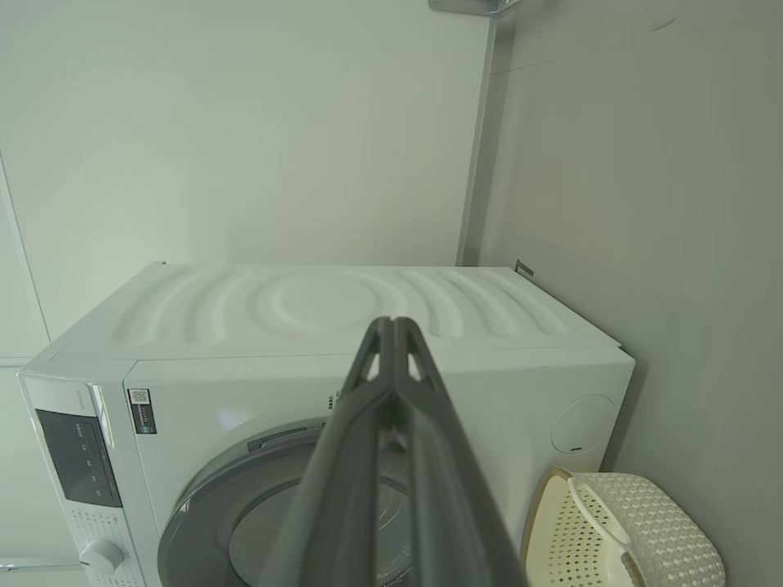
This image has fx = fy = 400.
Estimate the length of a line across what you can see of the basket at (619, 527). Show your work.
Real size ≈ 21.0 cm
Opposite edges: (525, 527), (697, 527)
Size in pixels = 697 − 525 = 172 px
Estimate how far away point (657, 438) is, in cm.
51.3
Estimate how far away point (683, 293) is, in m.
0.48
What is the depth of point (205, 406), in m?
0.47
